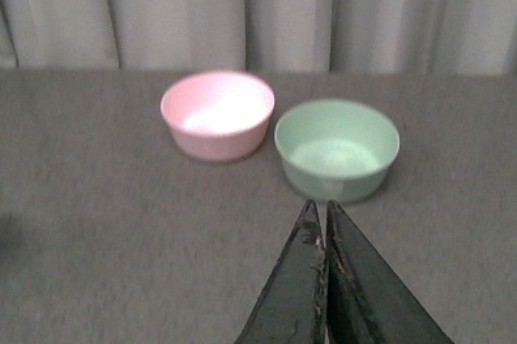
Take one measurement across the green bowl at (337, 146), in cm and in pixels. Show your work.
True size ≈ 11.4 cm
Edges: (278, 151), (397, 151)
Size in the image = 397 - 278 = 119 px
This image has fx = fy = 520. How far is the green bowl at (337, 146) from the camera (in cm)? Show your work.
Depth = focal length × true size / size in the image = 520 × 11.4 / 119 = 49.8 cm
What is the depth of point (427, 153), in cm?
54.9
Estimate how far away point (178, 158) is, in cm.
54.1
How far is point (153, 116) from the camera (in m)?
0.609
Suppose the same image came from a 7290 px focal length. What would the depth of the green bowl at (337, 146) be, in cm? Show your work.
Depth = focal length × true size / size in the image = 7290 × 11.4 / 119 = 698.4 cm
